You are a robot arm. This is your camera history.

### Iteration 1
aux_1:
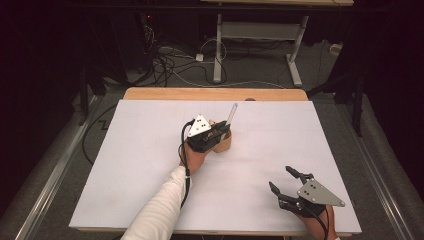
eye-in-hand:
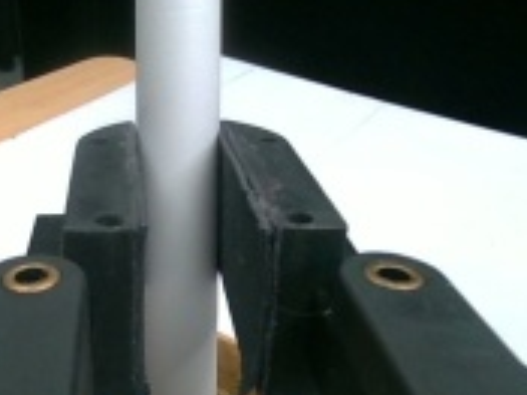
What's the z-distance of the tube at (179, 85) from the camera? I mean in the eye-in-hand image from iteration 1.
Approx. 0.099 m
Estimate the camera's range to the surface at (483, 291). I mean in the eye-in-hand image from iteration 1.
Approx. 0.291 m

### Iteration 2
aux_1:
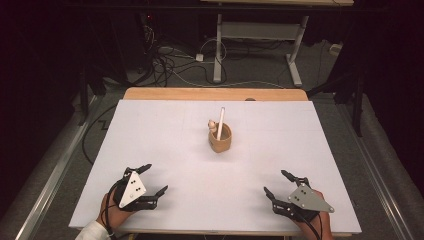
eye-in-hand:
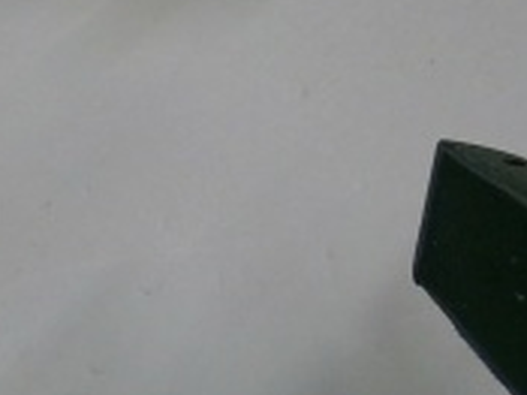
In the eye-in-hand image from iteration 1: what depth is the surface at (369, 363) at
Approx. 0.071 m
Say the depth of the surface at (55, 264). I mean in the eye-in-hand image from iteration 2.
Approx. 0.174 m
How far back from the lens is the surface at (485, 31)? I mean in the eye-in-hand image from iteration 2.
Approx. 0.205 m
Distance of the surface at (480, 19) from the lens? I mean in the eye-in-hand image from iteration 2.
Approx. 0.209 m
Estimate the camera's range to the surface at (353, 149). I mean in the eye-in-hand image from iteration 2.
Approx. 0.183 m
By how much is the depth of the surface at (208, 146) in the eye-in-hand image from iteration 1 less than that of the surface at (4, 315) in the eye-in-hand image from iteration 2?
0.062 m
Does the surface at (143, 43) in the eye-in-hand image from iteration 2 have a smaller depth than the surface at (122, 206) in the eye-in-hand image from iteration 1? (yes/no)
No
